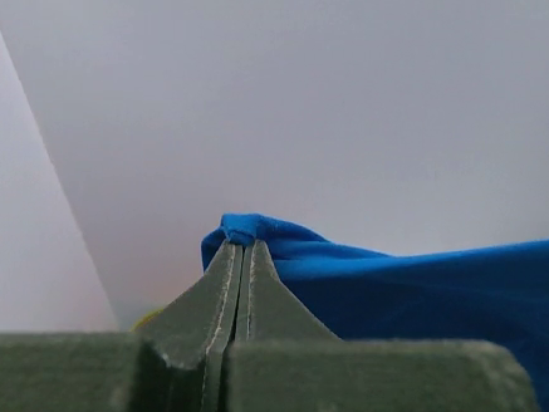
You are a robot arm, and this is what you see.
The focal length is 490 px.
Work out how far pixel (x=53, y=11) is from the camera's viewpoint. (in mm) The depth is 759 millimetres.
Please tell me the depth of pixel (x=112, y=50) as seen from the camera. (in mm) Its depth is about 788 millimetres.
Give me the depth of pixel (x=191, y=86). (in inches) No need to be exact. 32 inches.
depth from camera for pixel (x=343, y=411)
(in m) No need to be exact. Maybe 0.03 metres.
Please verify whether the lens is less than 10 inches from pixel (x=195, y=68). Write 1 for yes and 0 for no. 0
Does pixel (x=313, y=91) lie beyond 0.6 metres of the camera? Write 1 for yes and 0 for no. 1
